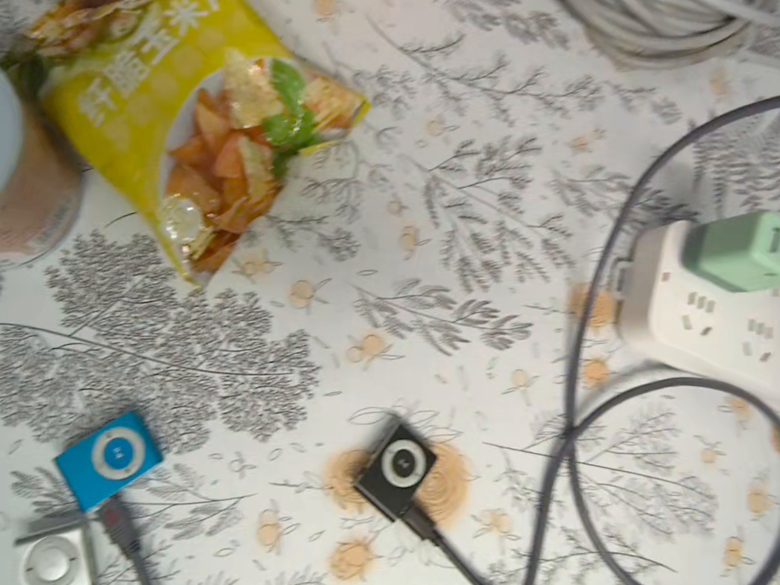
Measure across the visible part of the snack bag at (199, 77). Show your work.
Actual span ≈ 10.1 cm
Edges: (100, 170), (261, 20)
Apparent span = sqrt((261 - 100)^2 + (170 - 20)^2) = 220 px
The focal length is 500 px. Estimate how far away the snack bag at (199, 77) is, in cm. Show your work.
Distance from the camera = focal length * actual span / apparent span = 500 * 10.1 / 220 = 23.0 cm
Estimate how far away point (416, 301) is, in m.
0.29
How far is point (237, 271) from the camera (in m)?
0.27
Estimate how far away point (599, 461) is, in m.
0.30
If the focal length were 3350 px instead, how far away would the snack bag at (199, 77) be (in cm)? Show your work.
Distance from the camera = focal length * actual span / apparent span = 3350 * 10.1 / 220 = 153.8 cm
